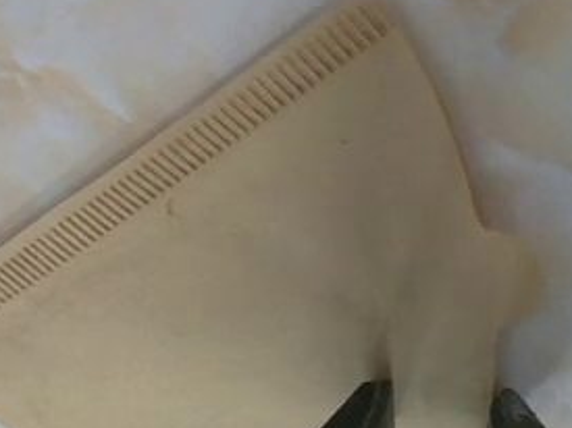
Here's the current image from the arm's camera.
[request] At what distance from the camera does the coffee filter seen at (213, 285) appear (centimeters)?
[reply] around 14.9 centimeters
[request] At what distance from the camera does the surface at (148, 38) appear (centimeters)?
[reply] around 13.4 centimeters
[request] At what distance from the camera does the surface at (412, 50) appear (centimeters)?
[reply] around 12.2 centimeters
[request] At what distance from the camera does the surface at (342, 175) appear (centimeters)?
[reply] around 13.3 centimeters
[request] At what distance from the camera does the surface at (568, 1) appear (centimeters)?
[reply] around 11.2 centimeters
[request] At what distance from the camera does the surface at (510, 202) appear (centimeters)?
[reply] around 12.6 centimeters
